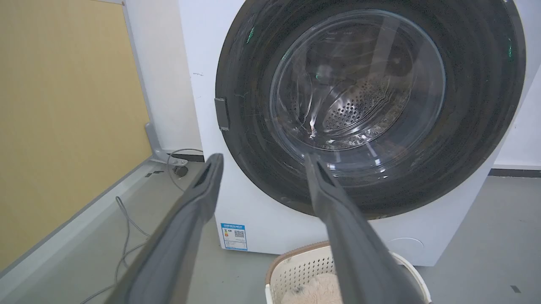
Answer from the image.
Input: please estimate depth for the spot at pixel <424, 210>
Tell me briefly.
Output: The camera is 0.460m from the spot at pixel <424, 210>.
Input: depth from camera for the spot at pixel <114, 113>
Tell me briefly.
Output: Maybe 0.830m.
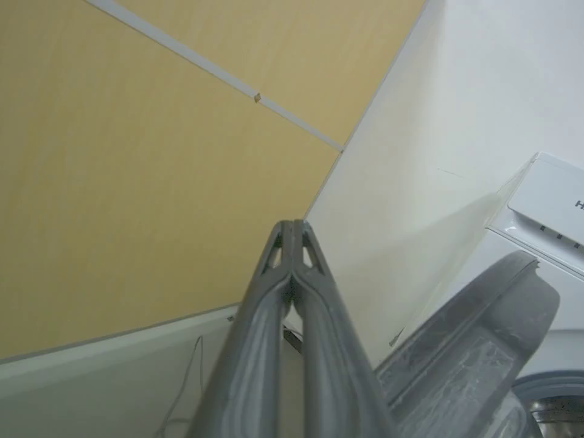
Input: please estimate depth for the spot at pixel <312, 194>
Tell me briefly.
Output: The camera is 1.098m from the spot at pixel <312, 194>.
Input: depth from camera for the spot at pixel <2, 304>
Tell me briefly.
Output: Maybe 0.548m.
